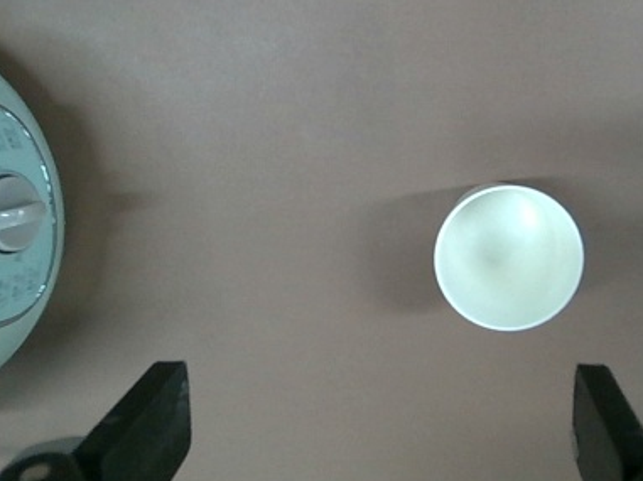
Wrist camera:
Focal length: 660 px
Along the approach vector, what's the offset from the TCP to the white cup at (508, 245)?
25.3 centimeters
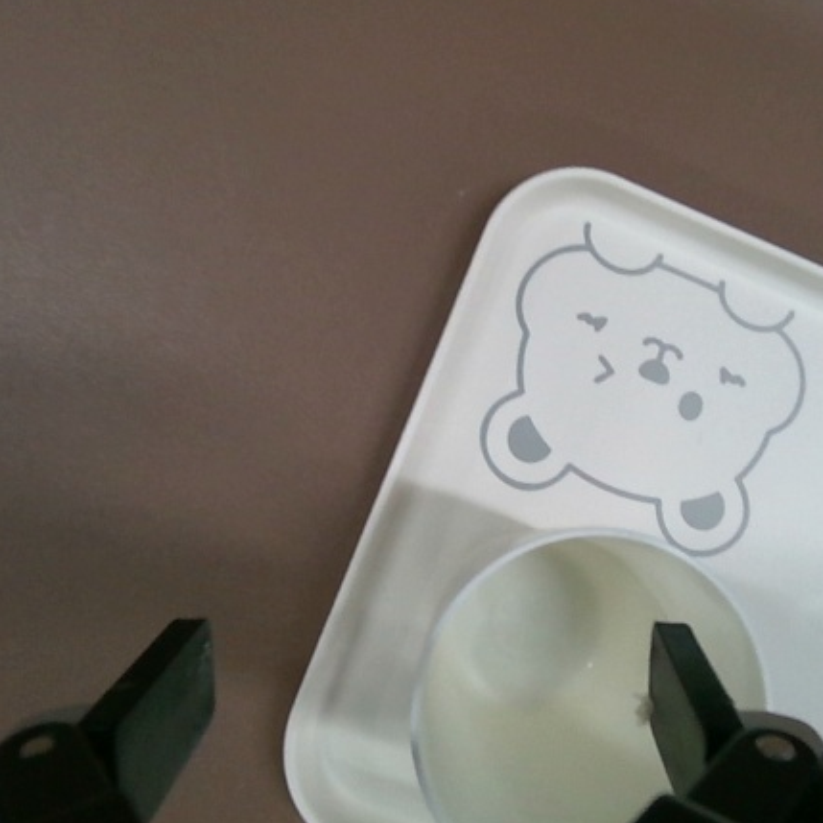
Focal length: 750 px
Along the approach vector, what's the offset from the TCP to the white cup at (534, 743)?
4.8 centimeters
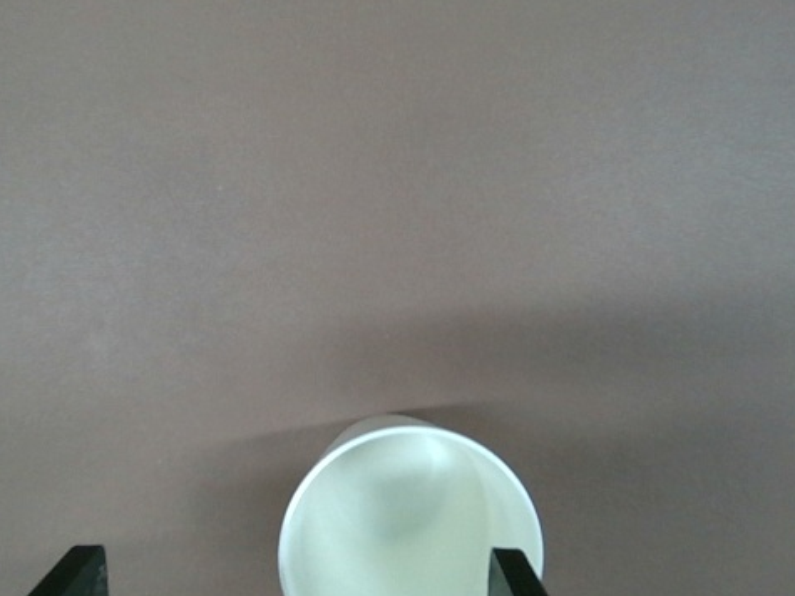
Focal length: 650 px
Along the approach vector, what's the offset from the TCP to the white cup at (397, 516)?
10.1 centimeters
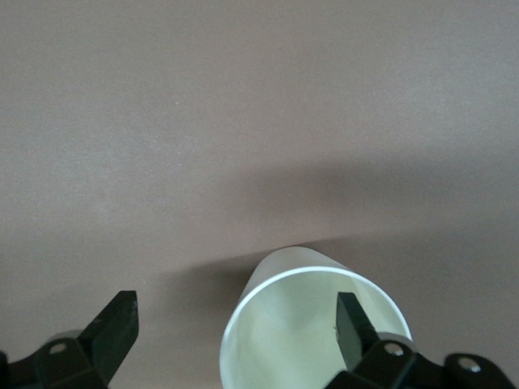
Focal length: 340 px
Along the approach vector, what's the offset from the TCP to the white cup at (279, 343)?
3.1 centimeters
